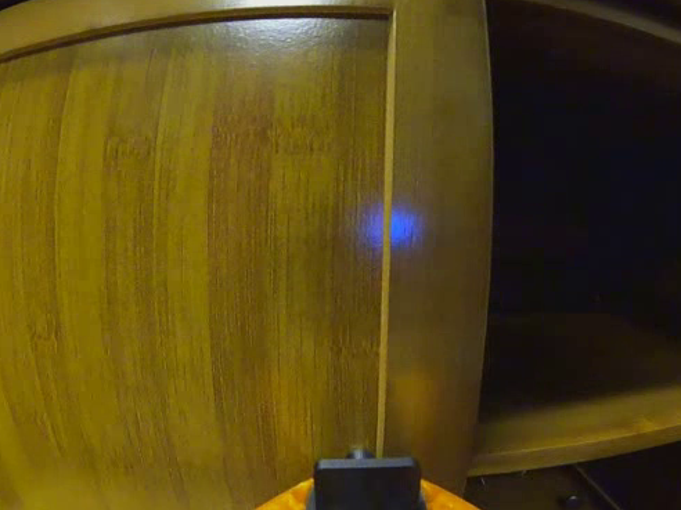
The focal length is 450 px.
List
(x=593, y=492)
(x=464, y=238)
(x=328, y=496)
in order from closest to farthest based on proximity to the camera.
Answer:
(x=328, y=496) → (x=464, y=238) → (x=593, y=492)

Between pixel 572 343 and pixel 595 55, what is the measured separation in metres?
0.241

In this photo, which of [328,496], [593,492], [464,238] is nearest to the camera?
[328,496]

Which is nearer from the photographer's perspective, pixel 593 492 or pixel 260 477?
pixel 260 477

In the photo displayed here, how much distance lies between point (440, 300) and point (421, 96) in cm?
7.1

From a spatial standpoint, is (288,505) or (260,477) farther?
(260,477)

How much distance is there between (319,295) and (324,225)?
0.080ft

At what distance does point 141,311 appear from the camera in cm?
13.6

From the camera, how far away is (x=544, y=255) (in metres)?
0.435

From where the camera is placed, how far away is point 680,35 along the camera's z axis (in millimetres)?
132

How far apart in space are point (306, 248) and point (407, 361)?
0.051 m

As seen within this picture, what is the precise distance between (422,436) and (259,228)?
0.094 meters

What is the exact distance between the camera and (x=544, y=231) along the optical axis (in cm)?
43.2

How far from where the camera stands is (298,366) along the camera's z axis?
0.139 m

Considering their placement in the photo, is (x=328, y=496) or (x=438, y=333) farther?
(x=438, y=333)

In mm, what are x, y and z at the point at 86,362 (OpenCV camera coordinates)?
(-93, 42, 138)

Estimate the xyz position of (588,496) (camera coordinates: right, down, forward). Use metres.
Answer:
(0.300, 0.331, 0.400)

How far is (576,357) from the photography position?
275mm

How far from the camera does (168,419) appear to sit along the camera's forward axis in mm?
140

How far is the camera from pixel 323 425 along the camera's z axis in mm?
141

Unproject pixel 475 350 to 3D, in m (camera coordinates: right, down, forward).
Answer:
(0.043, 0.034, 0.133)

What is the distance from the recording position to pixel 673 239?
1.138 ft

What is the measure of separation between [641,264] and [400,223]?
40.7cm
